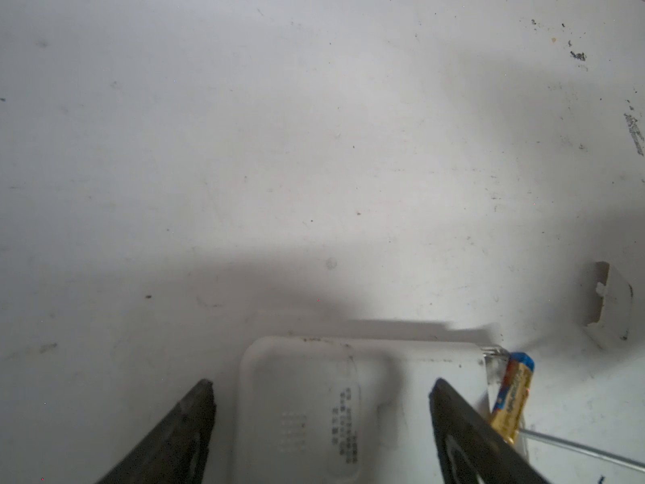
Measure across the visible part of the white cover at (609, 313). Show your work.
True size: about 5.2 cm
Endpoints: (602, 349), (618, 270)
Size in the image = sqrt((618 - 602)^2 + (349 - 270)^2) = 81 px
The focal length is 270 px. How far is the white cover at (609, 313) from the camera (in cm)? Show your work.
Distance = focal length * true size / size in the image = 270 * 5.2 / 81 = 17.3 cm
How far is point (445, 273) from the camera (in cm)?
14.3
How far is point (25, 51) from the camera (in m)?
0.105
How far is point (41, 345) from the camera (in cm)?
8.6
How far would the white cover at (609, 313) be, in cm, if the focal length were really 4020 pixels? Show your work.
Distance = focal length * true size / size in the image = 4020 * 5.2 / 81 = 258.1 cm
